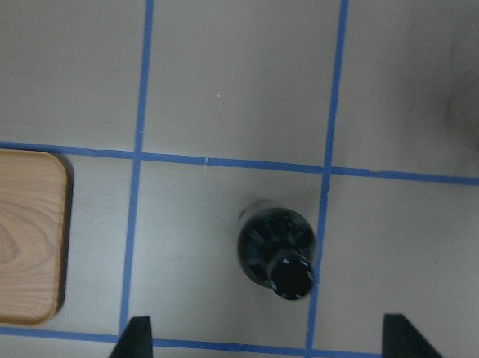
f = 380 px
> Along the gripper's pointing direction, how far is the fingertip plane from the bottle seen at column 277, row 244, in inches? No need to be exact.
around 6in
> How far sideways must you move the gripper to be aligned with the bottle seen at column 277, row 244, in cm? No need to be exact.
2cm to the right
